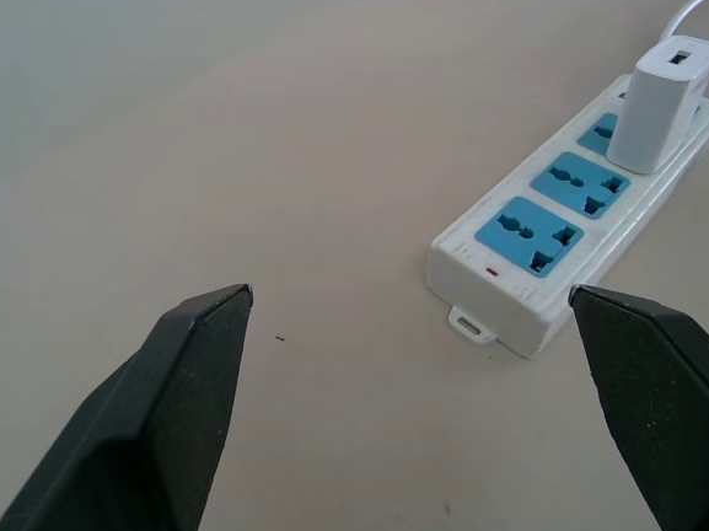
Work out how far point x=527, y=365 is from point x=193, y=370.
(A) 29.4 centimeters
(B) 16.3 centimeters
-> (B) 16.3 centimeters
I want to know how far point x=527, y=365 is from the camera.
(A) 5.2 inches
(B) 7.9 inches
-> (B) 7.9 inches
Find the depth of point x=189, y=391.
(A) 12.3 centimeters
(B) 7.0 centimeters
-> (B) 7.0 centimeters
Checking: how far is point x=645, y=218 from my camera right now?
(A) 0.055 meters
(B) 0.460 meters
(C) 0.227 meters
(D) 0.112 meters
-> (C) 0.227 meters
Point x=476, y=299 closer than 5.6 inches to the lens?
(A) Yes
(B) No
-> (B) No
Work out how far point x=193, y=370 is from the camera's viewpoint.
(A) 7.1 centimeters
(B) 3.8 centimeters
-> (A) 7.1 centimeters
